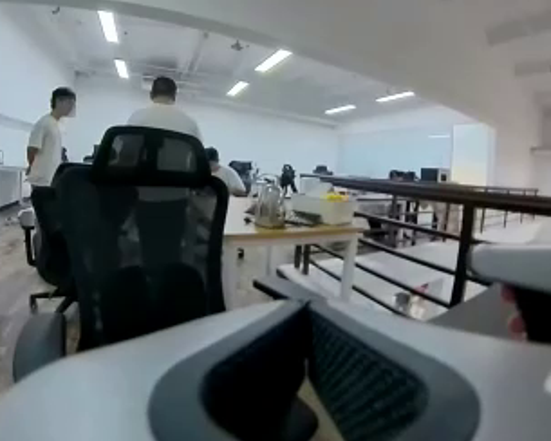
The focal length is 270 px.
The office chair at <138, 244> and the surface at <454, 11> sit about 4.7 m from each other.
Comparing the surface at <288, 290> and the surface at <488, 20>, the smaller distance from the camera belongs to the surface at <288, 290>.
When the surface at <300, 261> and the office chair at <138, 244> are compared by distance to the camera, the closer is the office chair at <138, 244>.
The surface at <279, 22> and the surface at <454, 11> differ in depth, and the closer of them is the surface at <279, 22>.
